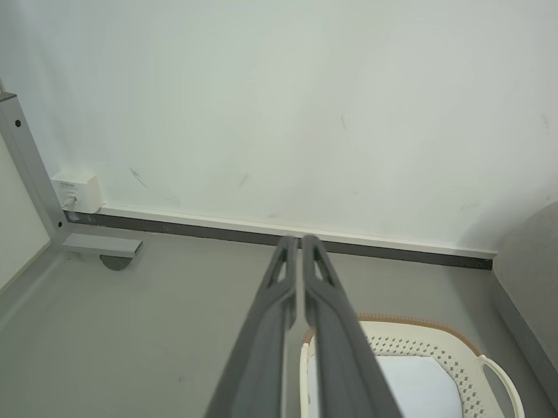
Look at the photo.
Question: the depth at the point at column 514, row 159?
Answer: 0.613 m

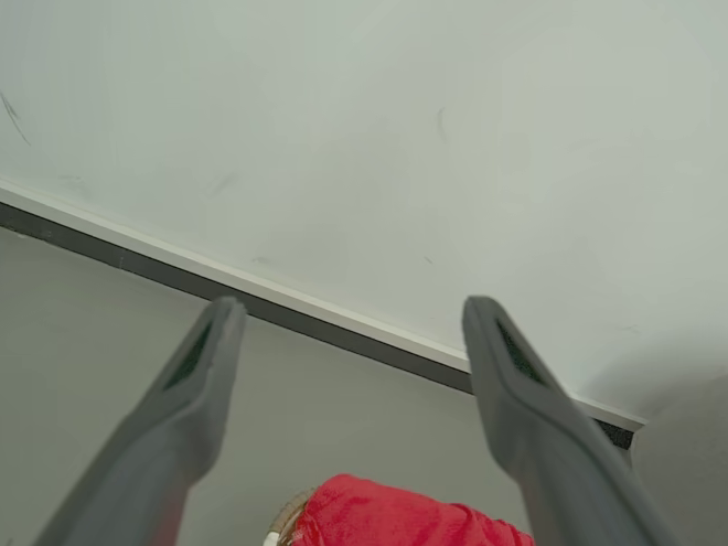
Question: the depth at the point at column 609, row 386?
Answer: 0.827 m

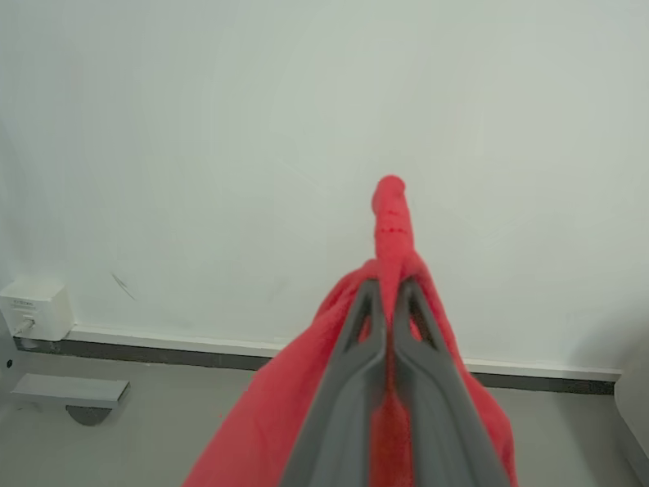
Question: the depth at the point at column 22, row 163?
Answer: 0.653 m

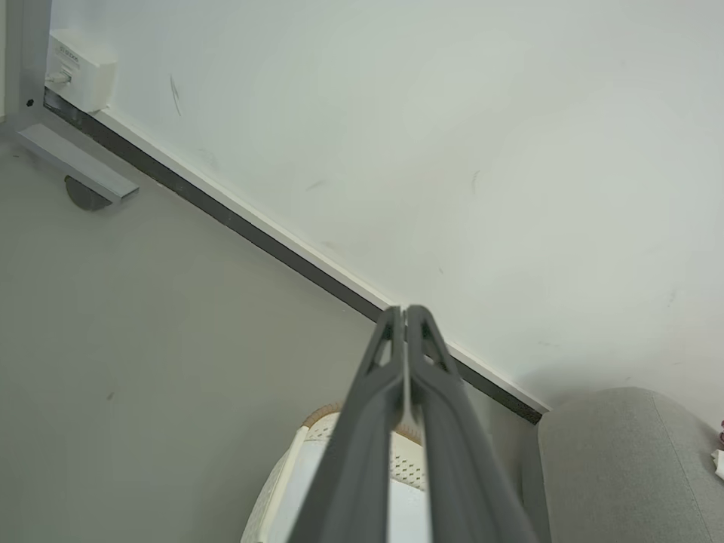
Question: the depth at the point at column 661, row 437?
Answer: 0.506 m

